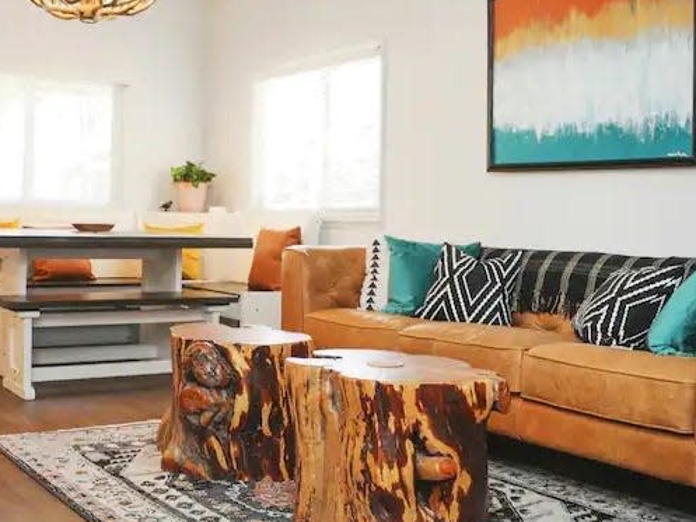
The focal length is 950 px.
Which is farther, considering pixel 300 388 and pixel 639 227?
pixel 639 227

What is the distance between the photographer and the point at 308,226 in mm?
6047

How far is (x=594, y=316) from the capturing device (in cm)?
374

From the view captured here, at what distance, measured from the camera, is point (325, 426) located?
2.69 meters

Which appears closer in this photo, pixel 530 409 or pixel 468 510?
pixel 468 510

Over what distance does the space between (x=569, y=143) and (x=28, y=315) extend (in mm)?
2771

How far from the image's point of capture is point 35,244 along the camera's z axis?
15.6 ft

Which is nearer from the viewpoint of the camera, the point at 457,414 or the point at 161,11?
the point at 457,414

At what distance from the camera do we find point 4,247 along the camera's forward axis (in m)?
4.70

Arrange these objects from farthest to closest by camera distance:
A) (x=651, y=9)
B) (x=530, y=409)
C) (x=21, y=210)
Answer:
1. (x=21, y=210)
2. (x=651, y=9)
3. (x=530, y=409)

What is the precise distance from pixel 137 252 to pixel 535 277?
236 cm

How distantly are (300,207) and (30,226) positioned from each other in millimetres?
1836

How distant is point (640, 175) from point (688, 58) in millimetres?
536

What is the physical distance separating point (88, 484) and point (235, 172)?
13.6ft

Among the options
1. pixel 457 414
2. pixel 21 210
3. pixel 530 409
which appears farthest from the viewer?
pixel 21 210

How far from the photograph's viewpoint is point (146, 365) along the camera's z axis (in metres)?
5.27

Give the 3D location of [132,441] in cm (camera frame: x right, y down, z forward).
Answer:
(-86, 72, 379)

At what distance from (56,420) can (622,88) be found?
114 inches

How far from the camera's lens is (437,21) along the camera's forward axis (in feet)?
17.2

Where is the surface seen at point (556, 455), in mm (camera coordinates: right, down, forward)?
(832, 778, 3982)

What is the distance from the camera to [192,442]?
329 cm

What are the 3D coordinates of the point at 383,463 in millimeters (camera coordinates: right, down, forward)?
(88, 529, 2549)

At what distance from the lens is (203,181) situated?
7.04m
